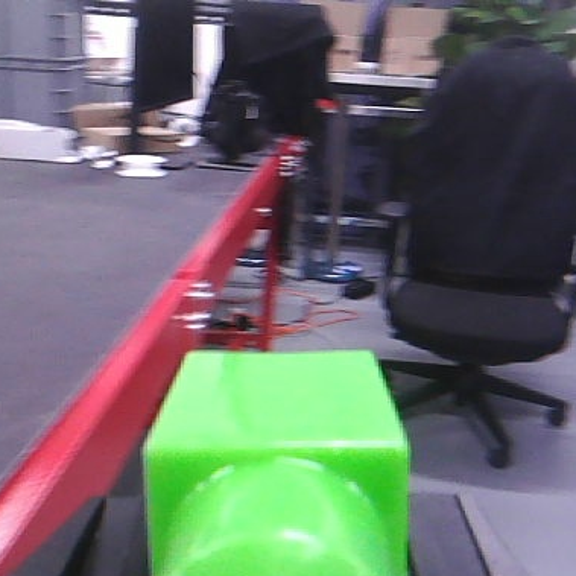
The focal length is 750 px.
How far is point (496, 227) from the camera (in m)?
2.277
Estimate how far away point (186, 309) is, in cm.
107.3
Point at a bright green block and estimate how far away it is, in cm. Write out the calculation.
Position in the image: (278, 452)
Edges: (150, 539), (407, 541)
Apparent size = √((407 − 150)² + (541 − 539)²) = 257 px
Real size ≈ 3.2 cm
Distance from the camera = focal length × real size ÷ apparent size = 750 × 3.2 ÷ 257 = 9.3 cm
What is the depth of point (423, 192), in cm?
231.8
